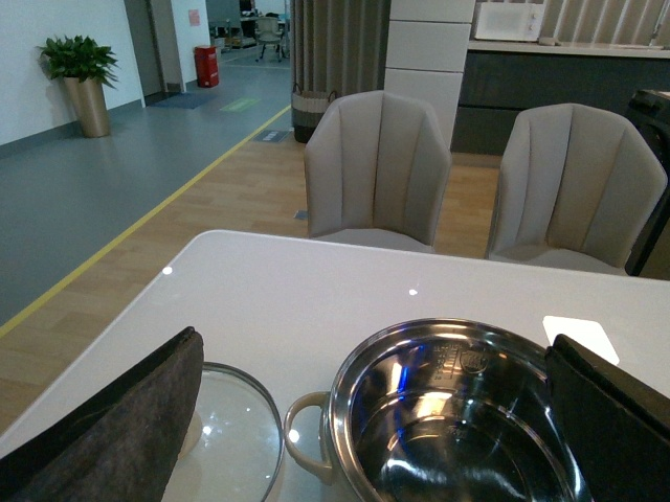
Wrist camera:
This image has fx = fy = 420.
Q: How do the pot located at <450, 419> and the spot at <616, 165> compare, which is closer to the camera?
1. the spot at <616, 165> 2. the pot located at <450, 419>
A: 2
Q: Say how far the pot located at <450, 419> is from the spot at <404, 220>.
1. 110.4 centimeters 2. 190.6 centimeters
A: 1
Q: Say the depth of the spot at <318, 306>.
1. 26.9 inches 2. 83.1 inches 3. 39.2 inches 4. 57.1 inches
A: 1
